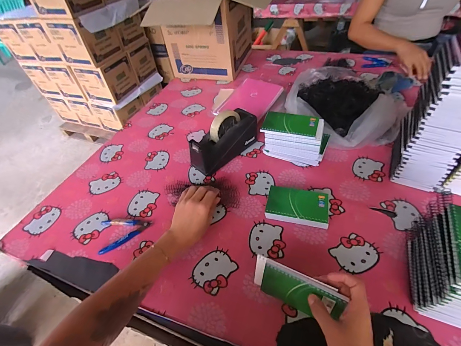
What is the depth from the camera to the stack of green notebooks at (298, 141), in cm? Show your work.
Edge pixels: (264, 138), (329, 138)
Physical size parallel to the image plane ≈ 16.6 cm
Size in the image = 329 − 264 = 65 px
Focal length ≈ 240 px
Distance from the camera = focal length × physical size / size in the image = 240 × 16.6 / 65 = 61.3 cm
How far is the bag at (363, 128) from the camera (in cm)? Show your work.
Edge pixels: (292, 83), (396, 136)
Physical size parallel to the image plane ≈ 35.0 cm
Size in the image = √((396 − 292)² + (136 − 83)²) = 117 px
Distance from the camera = focal length × physical size / size in the image = 240 × 35.0 / 117 = 71.8 cm
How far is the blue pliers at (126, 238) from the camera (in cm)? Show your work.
Edge pixels: (99, 250), (148, 226)
Physical size parallel to the image plane ≈ 12.2 cm
Size in the image = √((148 − 99)² + (250 − 226)²) = 55 px
Distance from the camera = focal length × physical size / size in the image = 240 × 12.2 / 55 = 53.2 cm
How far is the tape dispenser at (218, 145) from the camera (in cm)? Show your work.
Edge pixels: (191, 165), (252, 114)
Physical size parallel to the image plane ≈ 21.8 cm
Size in the image = √((252 − 191)² + (165 − 114)²) = 80 px
Distance from the camera = focal length × physical size / size in the image = 240 × 21.8 / 80 = 65.4 cm
